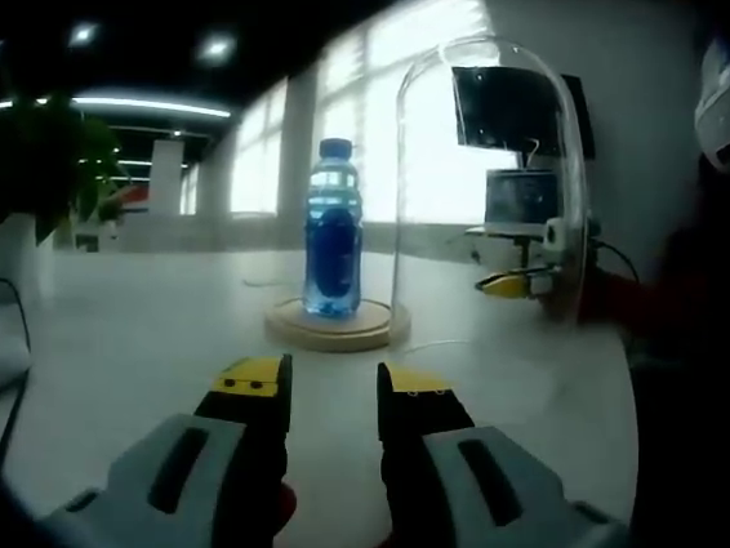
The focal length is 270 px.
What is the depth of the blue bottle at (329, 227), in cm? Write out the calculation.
True size ≈ 6.3 cm
Edges: (306, 227), (360, 229)
Apparent size = √((360 − 306)² + (229 − 227)²) = 54 px
Distance from the camera = focal length × true size ÷ apparent size = 270 × 6.3 ÷ 54 = 31.5 cm
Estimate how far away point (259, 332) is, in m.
0.317
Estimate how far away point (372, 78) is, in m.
1.816
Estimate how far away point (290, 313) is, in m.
0.327
